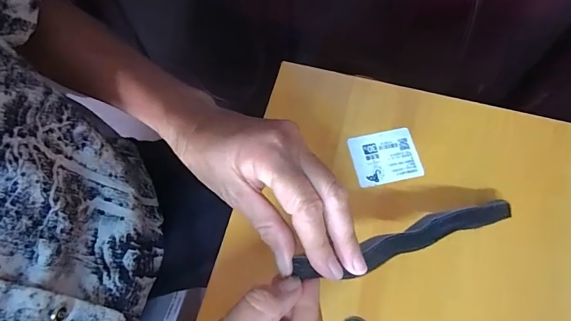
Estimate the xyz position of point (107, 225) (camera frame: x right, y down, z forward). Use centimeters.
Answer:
(-13.6, 4.9, 29.7)

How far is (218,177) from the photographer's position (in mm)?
238

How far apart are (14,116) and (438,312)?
36.6 centimetres

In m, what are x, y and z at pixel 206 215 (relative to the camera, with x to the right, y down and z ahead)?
(-0.094, 0.065, 0.464)

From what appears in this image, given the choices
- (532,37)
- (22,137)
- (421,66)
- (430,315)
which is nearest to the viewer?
(22,137)

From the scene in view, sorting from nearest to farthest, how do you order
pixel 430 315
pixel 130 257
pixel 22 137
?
pixel 22 137 < pixel 130 257 < pixel 430 315

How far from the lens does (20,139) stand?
0.214 metres

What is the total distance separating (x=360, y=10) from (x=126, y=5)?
32.3 cm

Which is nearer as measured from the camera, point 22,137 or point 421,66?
point 22,137

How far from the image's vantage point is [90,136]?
0.901 ft

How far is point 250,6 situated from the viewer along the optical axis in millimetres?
534

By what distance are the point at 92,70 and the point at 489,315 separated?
0.391 meters

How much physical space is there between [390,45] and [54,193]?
43.4 cm

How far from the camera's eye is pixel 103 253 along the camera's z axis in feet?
0.969

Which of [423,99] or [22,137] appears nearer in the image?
[22,137]

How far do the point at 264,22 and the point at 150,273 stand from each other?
0.369 metres

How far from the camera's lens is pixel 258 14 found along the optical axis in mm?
540

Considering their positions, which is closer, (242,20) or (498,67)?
(498,67)

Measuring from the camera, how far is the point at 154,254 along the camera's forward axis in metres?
0.352

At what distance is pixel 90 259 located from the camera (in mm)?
286

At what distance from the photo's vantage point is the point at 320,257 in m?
0.218

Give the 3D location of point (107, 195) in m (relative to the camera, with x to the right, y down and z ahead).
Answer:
(-0.135, 0.027, 0.296)

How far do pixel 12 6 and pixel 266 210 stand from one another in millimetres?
217
